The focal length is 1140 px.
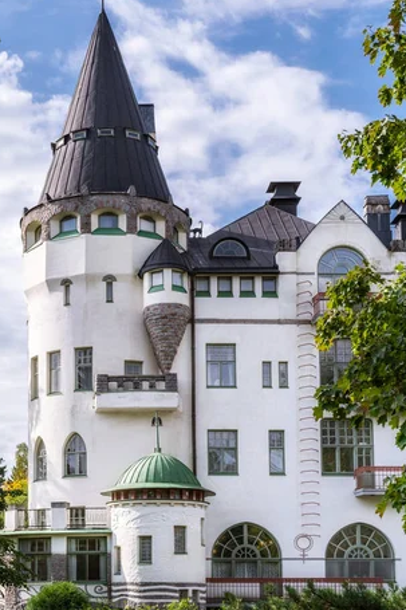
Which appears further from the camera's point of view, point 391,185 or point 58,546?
point 58,546

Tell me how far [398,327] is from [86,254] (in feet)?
109

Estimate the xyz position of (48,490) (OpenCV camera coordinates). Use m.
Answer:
(-5.95, 7.14, 44.02)

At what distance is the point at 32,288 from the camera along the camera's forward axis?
153 ft

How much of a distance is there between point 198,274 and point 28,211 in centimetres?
782

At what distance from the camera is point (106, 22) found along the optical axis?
165ft

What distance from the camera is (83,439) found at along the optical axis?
43.9 meters

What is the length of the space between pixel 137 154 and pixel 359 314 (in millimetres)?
34216

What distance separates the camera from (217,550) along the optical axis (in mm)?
43167

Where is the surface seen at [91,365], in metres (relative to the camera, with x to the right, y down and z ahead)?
(-4.34, 2.35, 44.46)

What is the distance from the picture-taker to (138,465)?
40.1 meters

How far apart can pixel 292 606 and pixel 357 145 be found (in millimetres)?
6196

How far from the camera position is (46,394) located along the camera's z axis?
148ft

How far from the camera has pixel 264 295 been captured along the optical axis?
4534 centimetres

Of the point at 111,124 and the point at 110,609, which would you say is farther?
the point at 111,124

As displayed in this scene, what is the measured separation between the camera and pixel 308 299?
148 ft

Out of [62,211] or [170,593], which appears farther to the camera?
[62,211]

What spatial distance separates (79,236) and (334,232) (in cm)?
1018

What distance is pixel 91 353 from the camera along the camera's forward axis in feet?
146

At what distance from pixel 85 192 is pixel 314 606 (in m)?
35.0

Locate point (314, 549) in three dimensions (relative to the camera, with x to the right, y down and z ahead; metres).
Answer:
(4.21, 9.22, 43.17)

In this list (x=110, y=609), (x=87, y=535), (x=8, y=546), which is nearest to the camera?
(x=8, y=546)

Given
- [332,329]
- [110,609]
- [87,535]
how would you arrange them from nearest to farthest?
[332,329], [110,609], [87,535]
